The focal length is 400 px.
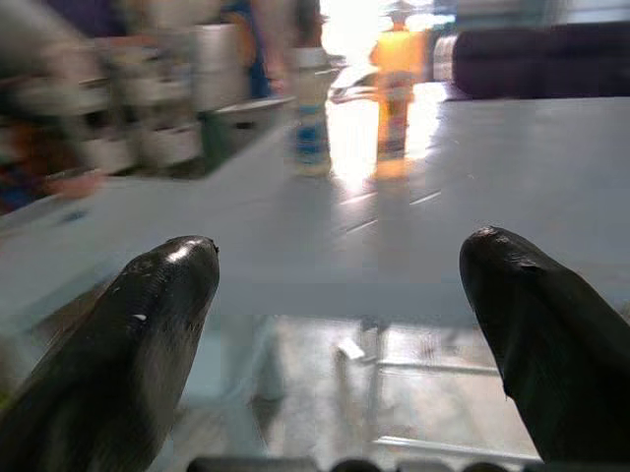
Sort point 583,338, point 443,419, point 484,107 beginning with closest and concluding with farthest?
point 583,338 → point 484,107 → point 443,419

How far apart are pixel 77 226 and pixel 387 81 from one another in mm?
967

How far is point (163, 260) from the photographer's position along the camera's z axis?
8.0 centimetres

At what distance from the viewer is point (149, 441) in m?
0.069

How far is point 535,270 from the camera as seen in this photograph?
0.244 feet

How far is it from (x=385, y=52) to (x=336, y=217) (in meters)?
0.178

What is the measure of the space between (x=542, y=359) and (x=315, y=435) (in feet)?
3.328

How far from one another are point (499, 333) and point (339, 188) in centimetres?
35.7

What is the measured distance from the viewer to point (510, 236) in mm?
90

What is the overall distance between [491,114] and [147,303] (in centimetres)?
80.6

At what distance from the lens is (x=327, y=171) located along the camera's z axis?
472mm

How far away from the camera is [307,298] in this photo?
275mm

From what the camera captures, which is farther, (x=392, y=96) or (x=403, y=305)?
(x=392, y=96)

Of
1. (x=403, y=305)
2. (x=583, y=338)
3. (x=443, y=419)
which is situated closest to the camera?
(x=583, y=338)

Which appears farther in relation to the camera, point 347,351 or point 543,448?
point 347,351

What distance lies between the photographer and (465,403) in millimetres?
1027

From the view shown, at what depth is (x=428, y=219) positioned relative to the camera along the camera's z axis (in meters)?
0.354

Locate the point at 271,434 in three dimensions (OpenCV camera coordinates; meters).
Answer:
(-0.111, 0.488, 0.981)

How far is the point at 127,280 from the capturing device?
2.79 inches

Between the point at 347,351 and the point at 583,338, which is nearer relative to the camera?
the point at 583,338

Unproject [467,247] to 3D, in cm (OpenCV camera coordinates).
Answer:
(3.7, 0.3, 10.0)

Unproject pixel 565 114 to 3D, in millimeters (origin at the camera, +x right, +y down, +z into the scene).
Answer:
(458, -222, 736)
